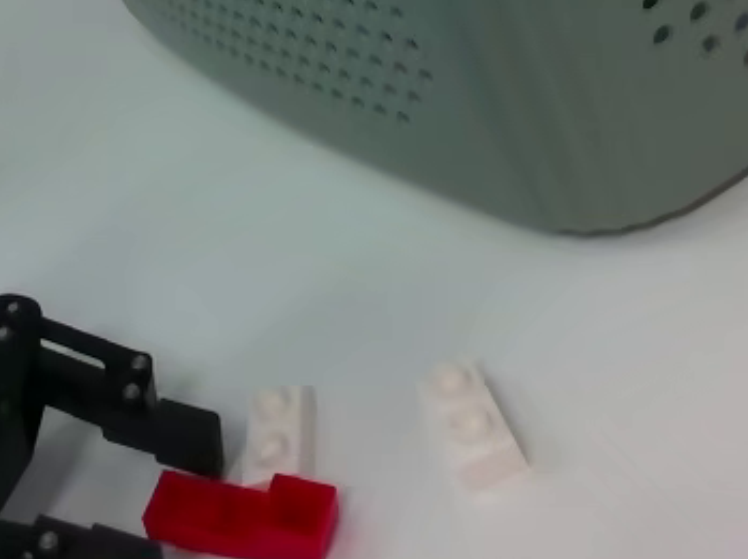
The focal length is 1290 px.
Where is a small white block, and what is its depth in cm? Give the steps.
Pixel: (483, 455)
Opposite edges: (437, 369), (497, 482)
Size in the image = √((497 - 437)² + (482 - 369)²) = 128 px
True size ≈ 3.2 cm
Distance from the camera = focal length · true size / size in the image = 1290 · 3.2 / 128 = 32.2 cm
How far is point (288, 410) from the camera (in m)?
0.354
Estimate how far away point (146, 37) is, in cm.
58.3
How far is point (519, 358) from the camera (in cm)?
33.0
